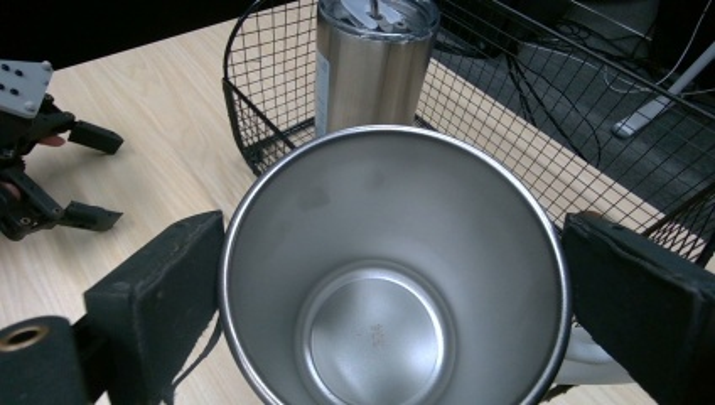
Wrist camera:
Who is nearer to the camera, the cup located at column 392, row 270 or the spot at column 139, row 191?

the cup located at column 392, row 270

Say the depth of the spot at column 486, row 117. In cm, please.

~46.4 centimeters

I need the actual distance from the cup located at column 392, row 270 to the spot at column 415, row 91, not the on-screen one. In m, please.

~0.191 meters

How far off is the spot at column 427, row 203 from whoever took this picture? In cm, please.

~10.8 centimeters

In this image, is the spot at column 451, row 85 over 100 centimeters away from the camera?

no

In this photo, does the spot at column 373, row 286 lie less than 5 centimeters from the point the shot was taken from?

no

